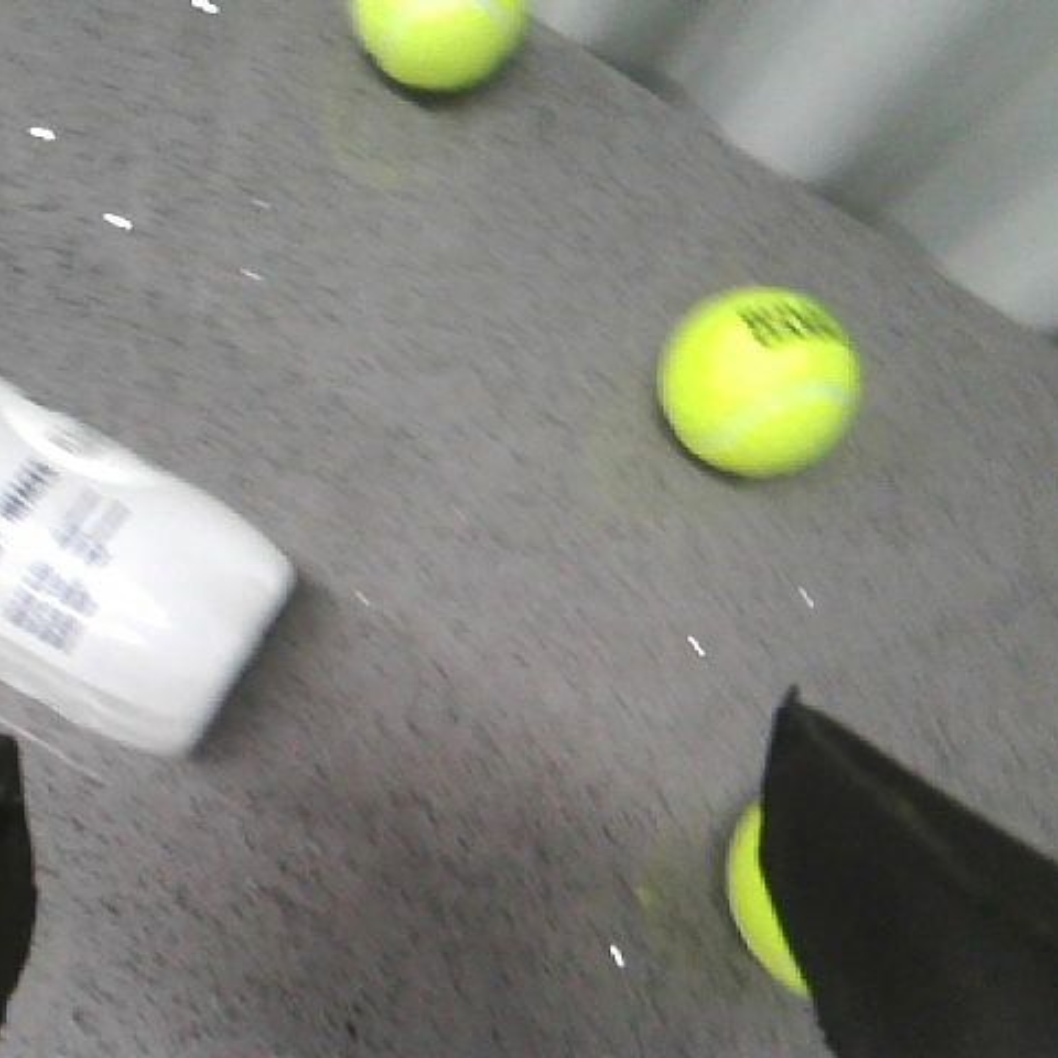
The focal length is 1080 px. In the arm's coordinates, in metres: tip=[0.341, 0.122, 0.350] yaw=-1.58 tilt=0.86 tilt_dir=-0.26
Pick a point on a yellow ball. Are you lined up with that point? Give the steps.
Yellow ball: at (759, 375)
Going straight down, the gripper lands at: (185, 960)
Error right in the image ≈ 0.176 m
Error up in the image ≈ 0.182 m
Image right, in the arm's axes = (cos(yaw), sin(yaw)) = (cos(-1.58), sin(-1.58)) = (-0.009, -1.000)
Image up, in the arm's axes = (-sin(yaw), cos(yaw)) = (1.000, -0.009)
Move = error right × image right + error up × image up = 0.176 × (-0.009, -1.000) + 0.182 × (1.000, -0.009) = (0.180, -0.178) m
New position = tip + move = (0.341, 0.122) + (0.180, -0.178) = (0.521, -0.056) m
Length of the move = √(0.180² + (-0.178)²) = 0.253 m
Lined up (within 0.02 m)? 0.253 ≥ 0.02, so no
